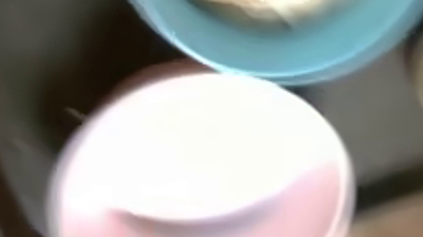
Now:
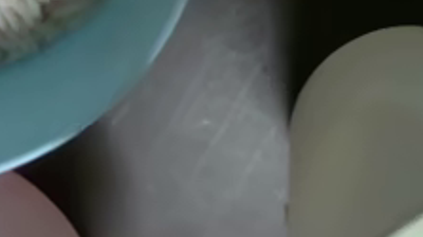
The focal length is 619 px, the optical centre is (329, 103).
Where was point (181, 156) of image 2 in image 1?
[356, 86]
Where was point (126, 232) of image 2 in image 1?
hidden
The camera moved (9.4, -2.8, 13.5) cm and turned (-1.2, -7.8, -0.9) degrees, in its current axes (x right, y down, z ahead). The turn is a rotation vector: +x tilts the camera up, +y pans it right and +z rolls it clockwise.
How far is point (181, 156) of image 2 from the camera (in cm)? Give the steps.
Match in image 1: (356, 86)
Lens distortion: small
Without the rotation = (356, 86) rotated by (1.2, 7.8, 0.9) degrees = (442, 74)
Disparity in x = 442 - 181 = 261 px
Pixels from centre = 442 - 329 = 113 px
Depth = (focal length * move right - pixels from centre * move ahead) / disparity = (619 * 9.4 - 113 * 13.5) / 261 = (5818.6 - 1525.5) / 261 = 4293.1 / 261 = 16.4 cm
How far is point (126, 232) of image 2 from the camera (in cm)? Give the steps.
Match in image 1: hidden, so can't triangulate
Depth by eye: about 17.2 cm
